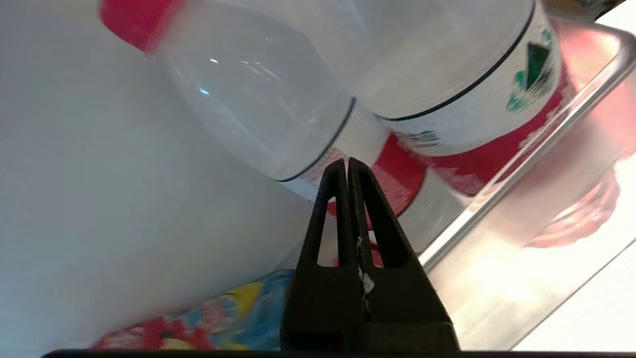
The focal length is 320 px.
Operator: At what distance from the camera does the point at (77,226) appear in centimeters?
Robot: 19.0 centimetres
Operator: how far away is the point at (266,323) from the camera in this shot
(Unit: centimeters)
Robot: 18.7 centimetres
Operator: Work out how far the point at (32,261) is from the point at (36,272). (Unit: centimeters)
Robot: 0.7 centimetres
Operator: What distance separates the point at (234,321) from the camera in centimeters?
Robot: 20.2 centimetres
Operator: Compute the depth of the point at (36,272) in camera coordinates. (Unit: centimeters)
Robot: 19.0 centimetres
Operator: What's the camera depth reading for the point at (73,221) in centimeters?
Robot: 19.0 centimetres
